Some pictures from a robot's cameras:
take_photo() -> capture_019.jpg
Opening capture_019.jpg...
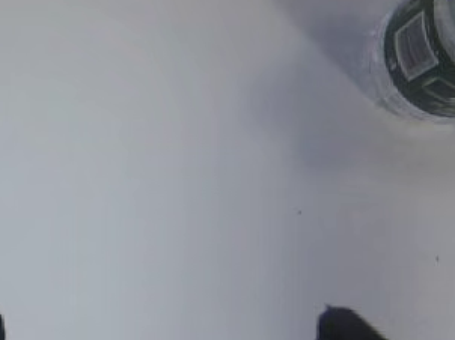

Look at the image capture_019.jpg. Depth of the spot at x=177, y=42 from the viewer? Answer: The depth is 0.340m.
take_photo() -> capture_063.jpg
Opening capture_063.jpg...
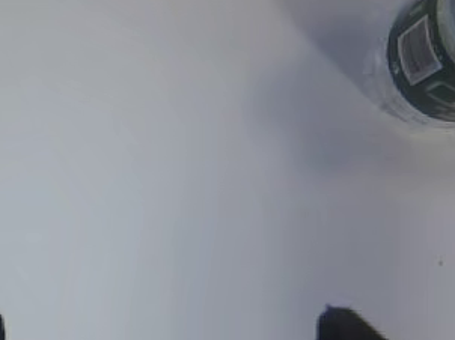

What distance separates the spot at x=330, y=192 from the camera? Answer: 0.342m or so.
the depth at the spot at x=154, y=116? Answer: Maybe 0.336m.
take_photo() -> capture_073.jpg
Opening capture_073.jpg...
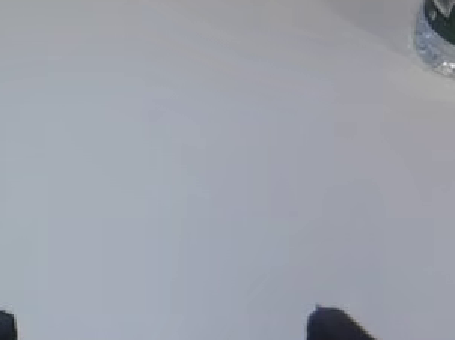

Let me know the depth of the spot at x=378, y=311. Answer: I'd estimate 0.364m.
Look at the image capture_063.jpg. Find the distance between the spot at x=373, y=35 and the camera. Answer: About 0.353m from the camera.
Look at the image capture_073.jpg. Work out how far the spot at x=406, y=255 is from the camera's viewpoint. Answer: It's roughly 0.384m from the lens.
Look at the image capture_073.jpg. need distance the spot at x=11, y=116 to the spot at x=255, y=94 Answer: Somewhere around 0.141m.
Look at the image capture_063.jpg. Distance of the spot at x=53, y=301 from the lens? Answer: 0.320m from the camera.
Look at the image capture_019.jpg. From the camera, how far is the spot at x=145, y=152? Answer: Maybe 0.332m.
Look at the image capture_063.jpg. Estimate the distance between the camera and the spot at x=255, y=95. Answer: I'd say 0.343m.
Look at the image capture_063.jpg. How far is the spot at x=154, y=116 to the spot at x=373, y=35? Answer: Around 0.108m.
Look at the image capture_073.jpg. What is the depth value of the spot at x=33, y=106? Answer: I'd estimate 0.414m.
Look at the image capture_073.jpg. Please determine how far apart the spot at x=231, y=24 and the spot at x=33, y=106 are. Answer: I get 0.134m.
